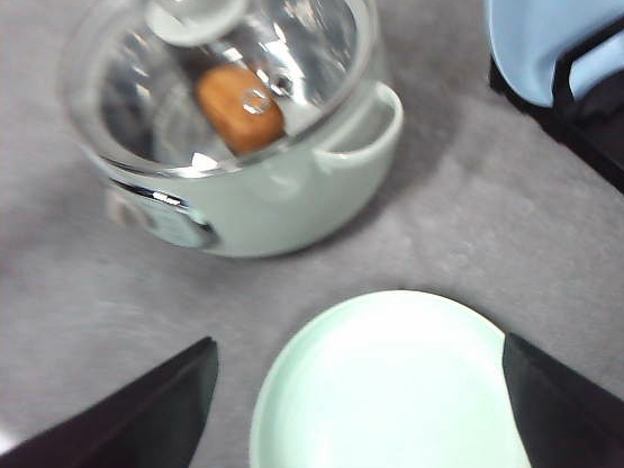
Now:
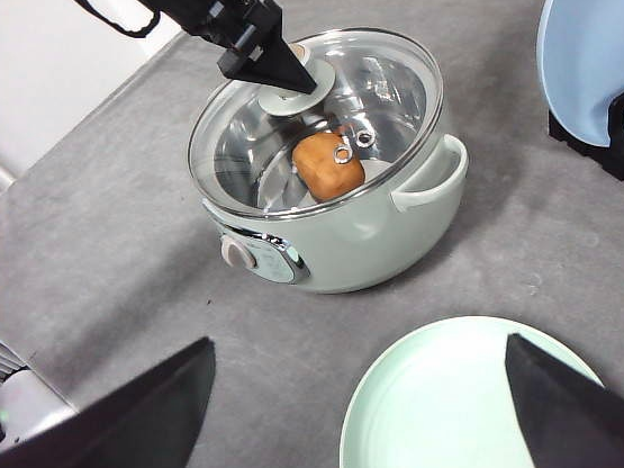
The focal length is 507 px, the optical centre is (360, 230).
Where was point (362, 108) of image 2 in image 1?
[281, 38]
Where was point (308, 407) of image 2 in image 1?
[217, 387]
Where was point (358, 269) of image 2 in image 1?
[275, 236]
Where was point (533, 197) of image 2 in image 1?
[469, 157]
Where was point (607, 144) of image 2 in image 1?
[550, 104]
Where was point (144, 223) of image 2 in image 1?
[18, 161]
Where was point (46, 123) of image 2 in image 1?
out of view
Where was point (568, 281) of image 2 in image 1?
[500, 252]
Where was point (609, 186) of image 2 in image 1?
[548, 149]
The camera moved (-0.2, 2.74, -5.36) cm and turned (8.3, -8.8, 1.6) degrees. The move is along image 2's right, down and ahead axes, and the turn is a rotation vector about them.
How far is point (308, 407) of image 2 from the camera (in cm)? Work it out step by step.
In image 1: (217, 387)
Lens distortion: small
Without the rotation = (217, 387) rotated by (-8.3, 8.8, -1.6) degrees = (298, 469)
Disparity in y = 469 - 407 = 62 px
Pixels from centre = 469 - 230 = 239 px
Depth = (focal length * move down - pixels from centre * move ahead) / disparity = (507 * 2.74 - 239 * (-5.36)) / 62 = (1389.18 - (-1281.04)) / 62 = 2670.22 / 62 = 43.1 cm
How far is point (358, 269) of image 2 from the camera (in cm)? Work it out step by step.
In image 1: (275, 236)
Lens distortion: small
Without the rotation = (275, 236) rotated by (-8.3, 8.8, -1.6) degrees = (354, 311)
Disparity in y = 311 - 269 = 42 px
Pixels from centre = 311 - 230 = 81 px
Depth = (focal length * move down - pixels from centre * move ahead) / disparity = (507 * 2.74 - 81 * (-5.36)) / 42 = (1389.18 - (-434.16)) / 42 = 1823.34 / 42 = 43.4 cm
